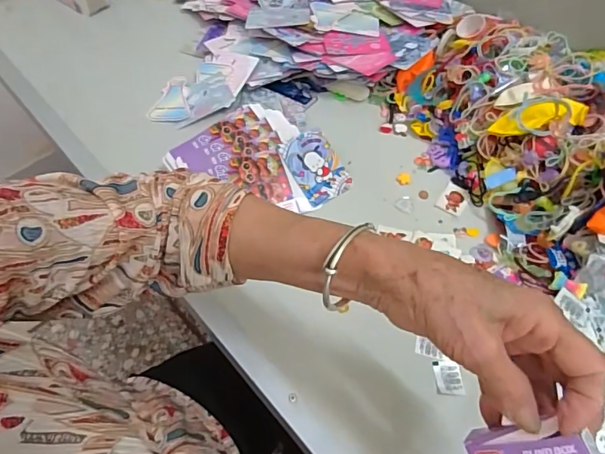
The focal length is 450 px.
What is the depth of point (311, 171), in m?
0.541
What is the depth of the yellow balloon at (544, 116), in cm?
49.5
